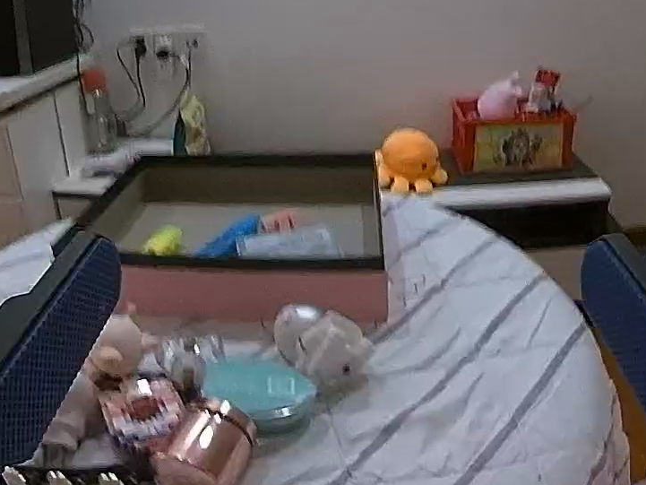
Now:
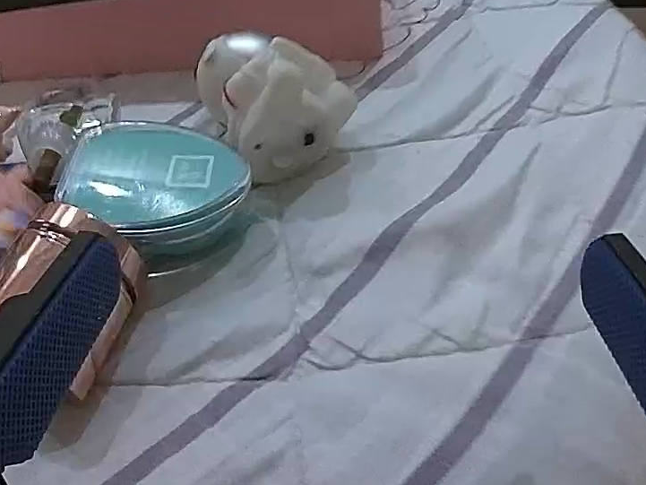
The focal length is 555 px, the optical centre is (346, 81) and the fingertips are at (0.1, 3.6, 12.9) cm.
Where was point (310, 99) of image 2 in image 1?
[349, 348]
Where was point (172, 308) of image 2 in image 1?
[271, 458]
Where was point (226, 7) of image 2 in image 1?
[288, 286]
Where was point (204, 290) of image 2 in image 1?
[289, 449]
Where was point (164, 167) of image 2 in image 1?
[265, 383]
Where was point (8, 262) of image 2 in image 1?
[182, 428]
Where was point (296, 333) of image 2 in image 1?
[344, 470]
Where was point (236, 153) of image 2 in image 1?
[306, 377]
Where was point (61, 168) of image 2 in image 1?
[198, 380]
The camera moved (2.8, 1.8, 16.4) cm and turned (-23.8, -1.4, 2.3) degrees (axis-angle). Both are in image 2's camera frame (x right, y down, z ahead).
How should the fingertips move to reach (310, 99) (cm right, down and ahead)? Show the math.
Same point in image 1: (349, 348)
Lens distortion: significant, but it mostly cancels in the depth
Without the rotation = (349, 348) rotated by (23.8, 1.4, -2.3) degrees = (367, 99)
Disparity in x = 367 − 310 = 57 px
Pixels from centre = 367 − 346 = 21 px
Depth = (focal length × move right − pixels from centre × move ahead) ÷ disparity = (555 × 2.8 − 21 × 16.4) ÷ 57 = (1554 − 344.4) ÷ 57 = 1209.6 ÷ 57 = 21.2 cm
Right of the camera = (x − centre x) × depth ÷ focal length = (310 − 346) × 21.2 ÷ 555 = -1.4 cm
Down from the camera = (y − centre y) × depth ÷ focal length = (99 − 81) × 21.2 ÷ 555 = 0.7 cm
From the fingertips = (right, down, depth) − fingertips = (-1.4, 0.7, 21.2) − (0.1, 3.6, 12.9) = (-1.5, -2.9, 8.3) cm
Would the fingertips close on that exact spot? no
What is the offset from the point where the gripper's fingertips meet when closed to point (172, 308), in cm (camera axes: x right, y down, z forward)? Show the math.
Same point in image 1: (271, 458)
Lens distortion: significant, but it mostly cancels in the depth
Without the rotation = (271, 458) rotated by (23.8, 1.4, -2.3) degrees = (304, 184)
Disparity in x = 304 − 172 = 132 px
Pixels from centre = 304 − 346 = -42 px
Depth = (focal length × move right − pixels from centre × move ahead) ÷ disparity = (555 × 2.8 − (-42) × 16.4) ÷ 132 = (1554 − (-688.8)) ÷ 132 = 2242.8 ÷ 132 = 17.0 cm
Right of the camera ≈ -5.9 cm
Down from the camera ≈ 7.7 cm
From the fingertips = (right, down, depth) − fingertips = (-5.9, 7.7, 17.0) − (0.1, 3.6, 12.9) = (-6.0, 4.1, 4.1) cm
Would the fingertips close on that exact spot? no
